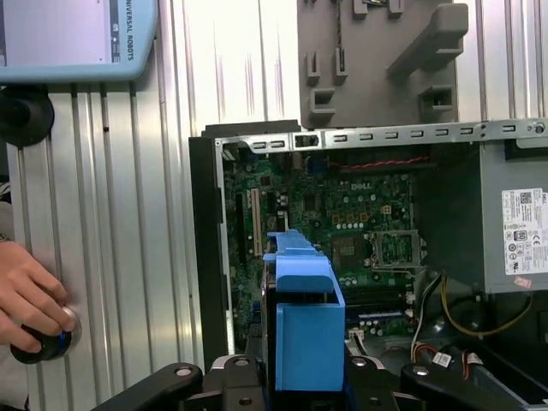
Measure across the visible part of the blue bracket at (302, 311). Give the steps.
Physical size ≈ 2.1 cm
Edge pixels: (276, 314), (343, 308)
Size in pixels = √((343 - 276)² + (314 - 308)²) = 67 px
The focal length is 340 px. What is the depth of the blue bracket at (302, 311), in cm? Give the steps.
Distance = focal length · physical size / size in pixels = 340 · 2.1 / 67 = 10.7 cm
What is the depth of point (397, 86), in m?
0.455
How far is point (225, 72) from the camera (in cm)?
46.2
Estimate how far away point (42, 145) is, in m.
0.464
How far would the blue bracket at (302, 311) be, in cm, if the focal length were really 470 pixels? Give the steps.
Distance = focal length · physical size / size in pixels = 470 · 2.1 / 67 = 14.7 cm
